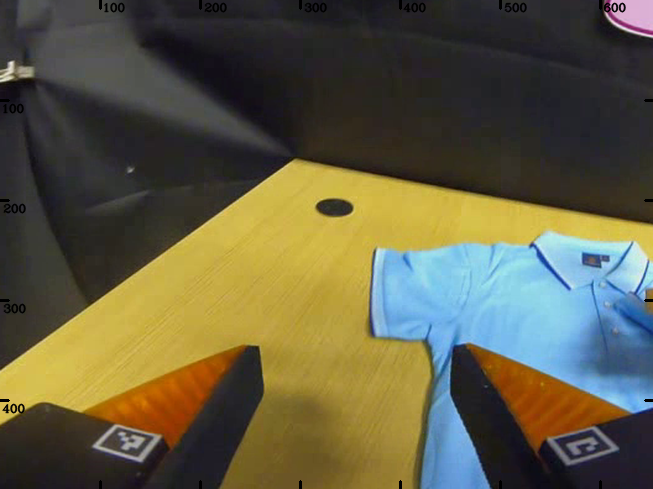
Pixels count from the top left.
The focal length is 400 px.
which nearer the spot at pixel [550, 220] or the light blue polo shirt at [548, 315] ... light blue polo shirt at [548, 315]
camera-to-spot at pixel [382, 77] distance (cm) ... 46.9
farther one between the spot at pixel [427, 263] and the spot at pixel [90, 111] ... spot at pixel [90, 111]
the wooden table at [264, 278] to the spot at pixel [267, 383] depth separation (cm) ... 10.8
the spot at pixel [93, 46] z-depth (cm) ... 49.0
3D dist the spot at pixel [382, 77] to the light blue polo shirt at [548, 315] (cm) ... 38.6
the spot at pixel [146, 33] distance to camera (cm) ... 50.3
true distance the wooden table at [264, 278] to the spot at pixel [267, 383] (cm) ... 14.1
